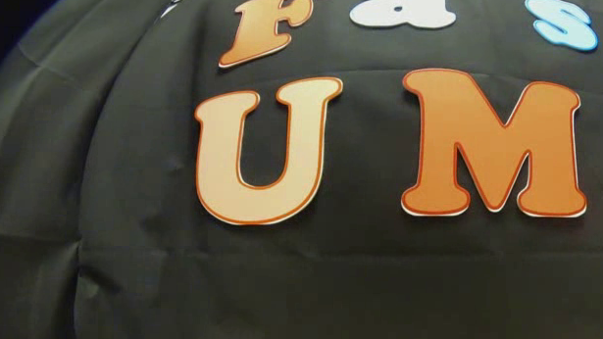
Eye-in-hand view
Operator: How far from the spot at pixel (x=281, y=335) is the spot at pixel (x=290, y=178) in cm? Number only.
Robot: 34.8
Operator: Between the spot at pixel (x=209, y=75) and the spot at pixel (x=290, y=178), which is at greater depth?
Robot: spot at pixel (x=209, y=75)
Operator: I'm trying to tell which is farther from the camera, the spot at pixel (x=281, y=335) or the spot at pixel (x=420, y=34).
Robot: spot at pixel (x=420, y=34)
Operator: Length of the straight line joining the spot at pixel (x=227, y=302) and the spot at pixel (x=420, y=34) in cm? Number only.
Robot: 78.0
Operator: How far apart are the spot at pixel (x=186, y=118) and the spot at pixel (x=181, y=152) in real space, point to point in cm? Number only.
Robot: 10.2
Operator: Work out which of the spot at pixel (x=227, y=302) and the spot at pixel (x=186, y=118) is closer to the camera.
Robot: spot at pixel (x=227, y=302)
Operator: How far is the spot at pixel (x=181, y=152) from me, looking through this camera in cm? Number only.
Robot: 71.6
